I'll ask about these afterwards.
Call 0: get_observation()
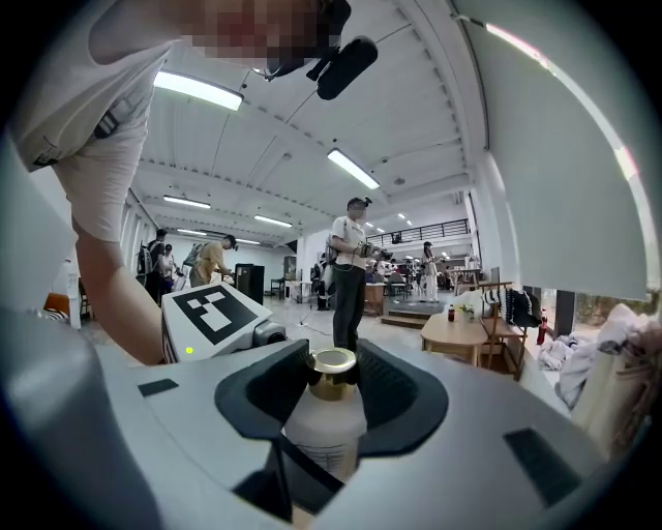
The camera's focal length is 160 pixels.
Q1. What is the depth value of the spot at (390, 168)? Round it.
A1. about 9 feet

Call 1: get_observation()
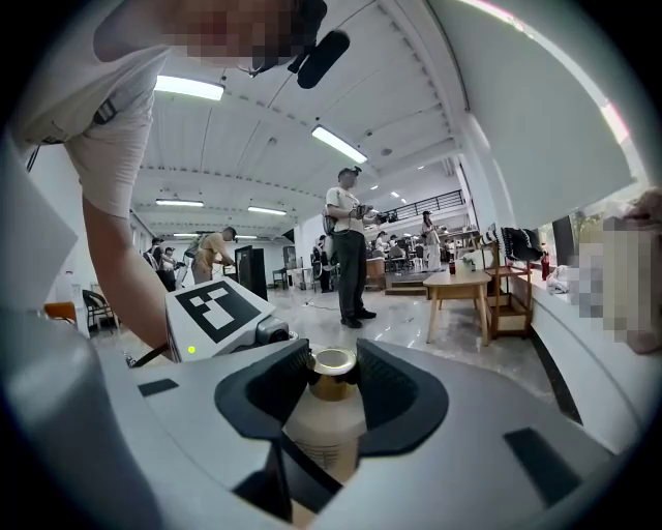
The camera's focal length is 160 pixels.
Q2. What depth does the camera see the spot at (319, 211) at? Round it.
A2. about 17 feet

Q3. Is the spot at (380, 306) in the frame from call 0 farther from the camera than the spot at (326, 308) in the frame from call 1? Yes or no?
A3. yes

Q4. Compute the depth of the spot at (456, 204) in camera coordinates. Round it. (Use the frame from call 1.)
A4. about 16 feet

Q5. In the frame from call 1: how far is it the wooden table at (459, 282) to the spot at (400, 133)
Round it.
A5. about 9 feet

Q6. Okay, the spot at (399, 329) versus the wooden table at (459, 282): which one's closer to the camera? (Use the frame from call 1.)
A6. the wooden table at (459, 282)

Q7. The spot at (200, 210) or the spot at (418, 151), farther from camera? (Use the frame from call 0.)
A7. the spot at (200, 210)

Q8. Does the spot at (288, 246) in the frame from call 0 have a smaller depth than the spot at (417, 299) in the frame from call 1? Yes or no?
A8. no

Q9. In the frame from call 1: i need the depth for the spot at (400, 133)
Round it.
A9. about 7 feet

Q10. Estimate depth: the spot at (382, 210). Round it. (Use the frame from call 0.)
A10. about 13 feet

